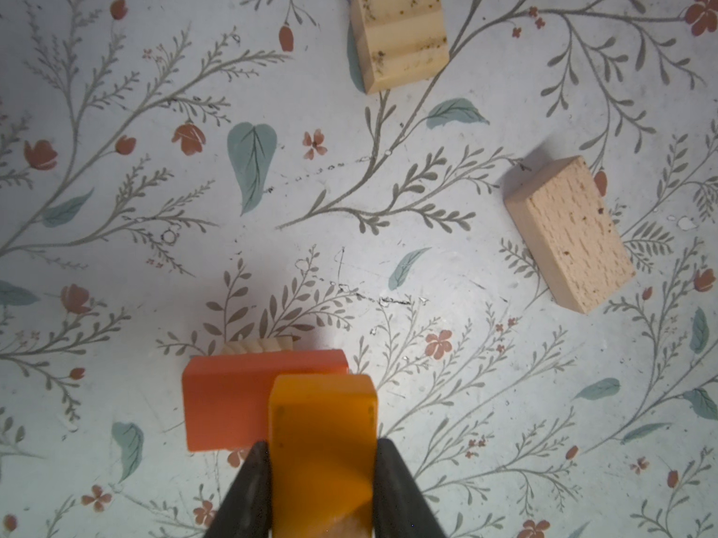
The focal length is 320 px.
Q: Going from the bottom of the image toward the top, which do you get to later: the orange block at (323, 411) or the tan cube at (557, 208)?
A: The tan cube.
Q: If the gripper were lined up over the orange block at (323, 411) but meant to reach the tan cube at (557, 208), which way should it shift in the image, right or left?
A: Right.
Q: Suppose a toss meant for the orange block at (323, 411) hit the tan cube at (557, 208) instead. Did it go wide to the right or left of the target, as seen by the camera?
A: Right.
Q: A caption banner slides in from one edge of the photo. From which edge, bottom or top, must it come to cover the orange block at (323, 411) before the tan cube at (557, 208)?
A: Bottom.
